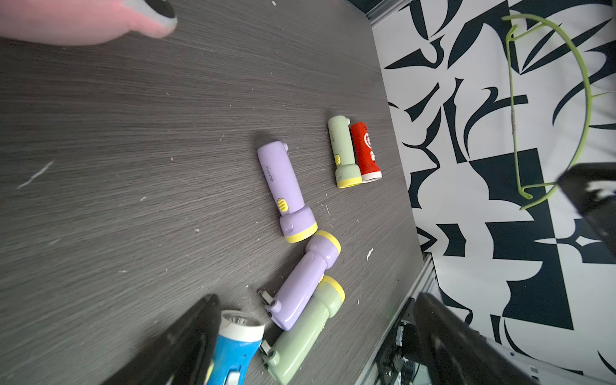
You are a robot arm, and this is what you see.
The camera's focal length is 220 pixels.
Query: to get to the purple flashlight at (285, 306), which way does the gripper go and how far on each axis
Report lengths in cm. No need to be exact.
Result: left by 3 cm, down by 14 cm, forward by 10 cm
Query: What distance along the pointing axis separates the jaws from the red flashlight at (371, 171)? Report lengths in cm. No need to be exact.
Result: about 33 cm
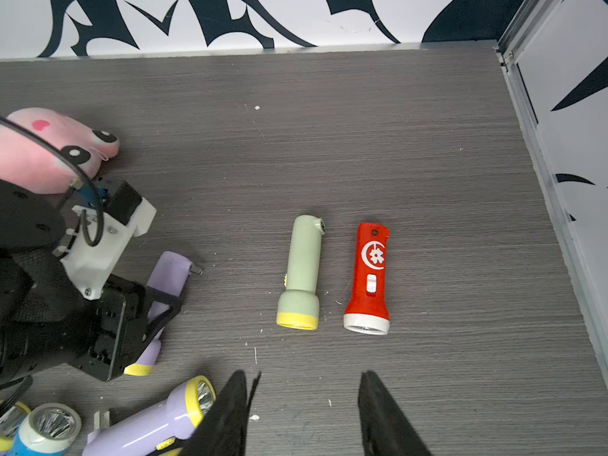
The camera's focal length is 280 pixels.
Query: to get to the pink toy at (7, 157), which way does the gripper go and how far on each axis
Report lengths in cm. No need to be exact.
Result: left by 34 cm, up by 1 cm, forward by 24 cm
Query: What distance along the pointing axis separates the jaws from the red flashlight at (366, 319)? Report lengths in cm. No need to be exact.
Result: about 15 cm
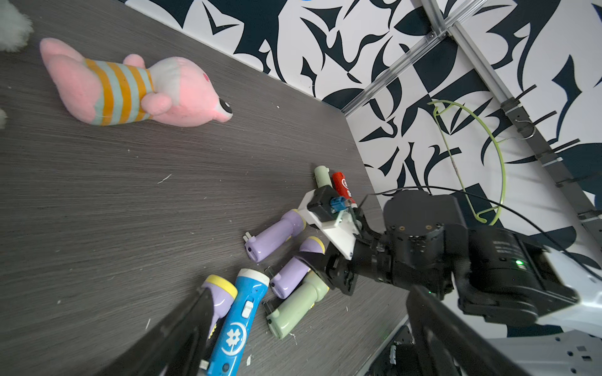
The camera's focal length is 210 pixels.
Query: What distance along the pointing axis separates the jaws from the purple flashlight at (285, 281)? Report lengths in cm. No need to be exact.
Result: about 18 cm
